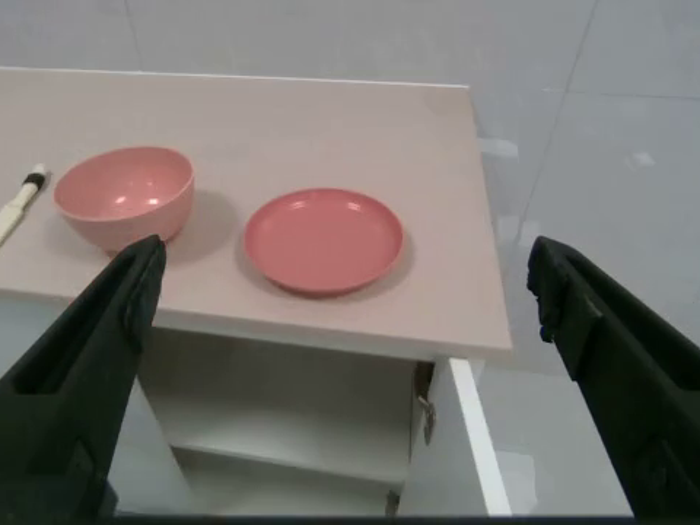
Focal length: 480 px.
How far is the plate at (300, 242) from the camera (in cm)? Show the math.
Real span ≈ 16.4 cm
Opposite edges: (244, 242), (401, 242)
Span in pixels = 401 - 244 = 157 px
Distance = focal length × real span / span in pixels = 480 × 16.4 / 157 = 50.1 cm
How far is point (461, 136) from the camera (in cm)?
68.9
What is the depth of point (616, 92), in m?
0.801
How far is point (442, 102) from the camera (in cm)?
77.2
